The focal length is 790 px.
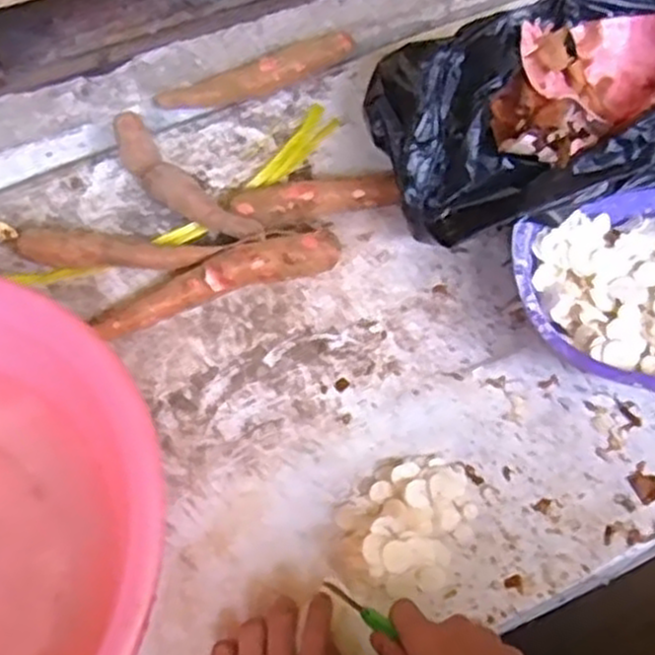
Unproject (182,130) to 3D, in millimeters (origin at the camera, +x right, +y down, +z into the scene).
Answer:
(-139, -190, 794)

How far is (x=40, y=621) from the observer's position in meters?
0.563

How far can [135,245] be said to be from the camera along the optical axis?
27.56 inches

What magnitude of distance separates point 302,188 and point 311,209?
0.019m

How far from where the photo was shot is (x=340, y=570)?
56.3 cm

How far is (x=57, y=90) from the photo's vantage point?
0.819m

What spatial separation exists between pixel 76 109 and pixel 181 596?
48.9 cm

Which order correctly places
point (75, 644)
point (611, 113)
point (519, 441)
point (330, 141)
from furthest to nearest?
point (330, 141), point (611, 113), point (519, 441), point (75, 644)

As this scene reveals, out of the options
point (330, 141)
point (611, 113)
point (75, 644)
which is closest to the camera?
point (75, 644)

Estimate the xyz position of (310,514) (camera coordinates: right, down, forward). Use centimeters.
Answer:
(-1.2, 14.2, 58.6)

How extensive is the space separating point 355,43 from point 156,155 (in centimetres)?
23.1

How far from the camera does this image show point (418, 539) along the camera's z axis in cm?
55.6

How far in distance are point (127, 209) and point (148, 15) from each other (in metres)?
1.047

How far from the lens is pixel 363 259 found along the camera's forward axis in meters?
0.701

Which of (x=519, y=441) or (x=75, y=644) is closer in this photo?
(x=75, y=644)

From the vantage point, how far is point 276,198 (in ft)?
2.293

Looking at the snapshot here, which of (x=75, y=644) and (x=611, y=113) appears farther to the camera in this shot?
(x=611, y=113)

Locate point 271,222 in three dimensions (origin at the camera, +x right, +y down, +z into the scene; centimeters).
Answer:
(-4.7, -9.0, 70.0)

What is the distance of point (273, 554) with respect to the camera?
57.6 centimetres

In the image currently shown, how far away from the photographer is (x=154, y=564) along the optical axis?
1.555ft

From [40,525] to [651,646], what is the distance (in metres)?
0.801

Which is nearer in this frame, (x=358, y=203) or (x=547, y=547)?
(x=547, y=547)

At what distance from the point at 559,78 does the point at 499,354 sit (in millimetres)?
229
